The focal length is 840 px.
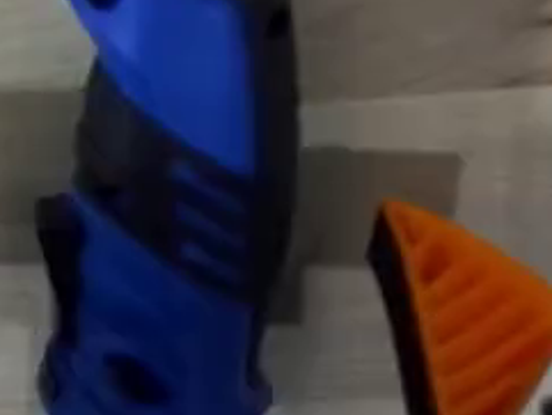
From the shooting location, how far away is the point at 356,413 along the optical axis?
25.4cm

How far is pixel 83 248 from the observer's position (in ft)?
0.632

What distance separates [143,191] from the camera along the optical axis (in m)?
0.178

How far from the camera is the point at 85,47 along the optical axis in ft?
0.638

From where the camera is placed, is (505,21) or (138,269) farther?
(505,21)

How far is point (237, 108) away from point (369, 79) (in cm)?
5.3

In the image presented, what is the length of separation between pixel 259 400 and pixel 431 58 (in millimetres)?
94

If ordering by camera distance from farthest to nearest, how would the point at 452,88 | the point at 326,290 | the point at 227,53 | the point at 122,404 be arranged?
the point at 326,290 → the point at 452,88 → the point at 122,404 → the point at 227,53

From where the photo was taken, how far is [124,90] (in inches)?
6.68

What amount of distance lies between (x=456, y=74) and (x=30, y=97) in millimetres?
103

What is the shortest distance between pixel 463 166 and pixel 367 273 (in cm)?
3.8

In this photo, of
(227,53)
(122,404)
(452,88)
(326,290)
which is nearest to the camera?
(227,53)

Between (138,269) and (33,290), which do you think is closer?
(138,269)

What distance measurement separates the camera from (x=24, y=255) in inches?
8.56

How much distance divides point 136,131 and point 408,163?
0.077 m

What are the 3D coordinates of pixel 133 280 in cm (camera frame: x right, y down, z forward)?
(-3.1, 1.6, 18.1)

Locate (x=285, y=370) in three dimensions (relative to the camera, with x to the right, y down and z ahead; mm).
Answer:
(2, 47, 244)

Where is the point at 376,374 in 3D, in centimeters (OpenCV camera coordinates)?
(2.8, 4.8, 24.8)

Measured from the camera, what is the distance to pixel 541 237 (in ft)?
0.764

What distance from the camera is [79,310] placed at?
189mm

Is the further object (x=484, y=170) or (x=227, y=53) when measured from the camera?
(x=484, y=170)

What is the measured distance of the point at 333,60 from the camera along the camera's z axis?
0.668ft
